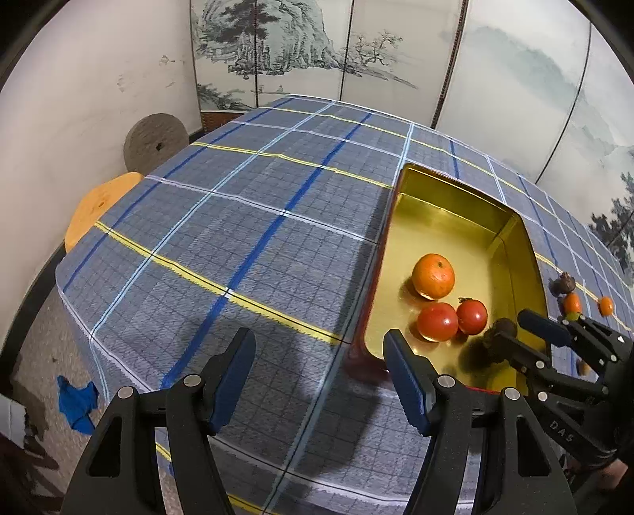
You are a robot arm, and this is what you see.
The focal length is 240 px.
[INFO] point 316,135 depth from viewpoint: 383 mm
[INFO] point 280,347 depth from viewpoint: 173 mm
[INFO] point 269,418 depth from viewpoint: 140 mm
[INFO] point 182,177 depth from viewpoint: 292 mm
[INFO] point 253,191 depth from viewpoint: 276 mm
